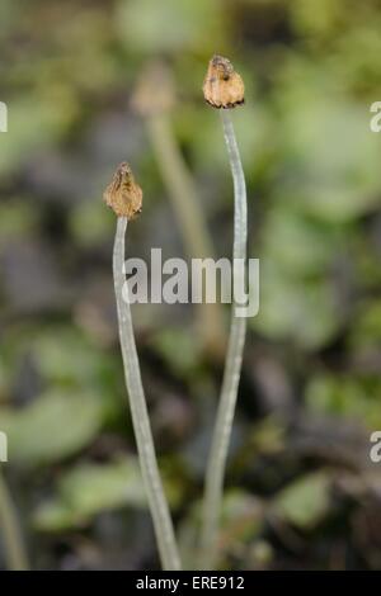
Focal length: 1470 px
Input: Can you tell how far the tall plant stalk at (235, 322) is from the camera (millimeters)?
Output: That's 189 mm.
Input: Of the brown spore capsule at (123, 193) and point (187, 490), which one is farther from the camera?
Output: That's point (187, 490).
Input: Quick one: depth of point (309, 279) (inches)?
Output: 10.3 in.
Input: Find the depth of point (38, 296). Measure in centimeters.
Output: Roughly 26.8 cm from the viewpoint.
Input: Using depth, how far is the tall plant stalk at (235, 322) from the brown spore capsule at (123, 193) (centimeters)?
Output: That's roughly 2.4 cm.
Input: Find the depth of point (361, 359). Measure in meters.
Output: That's 0.240 m.
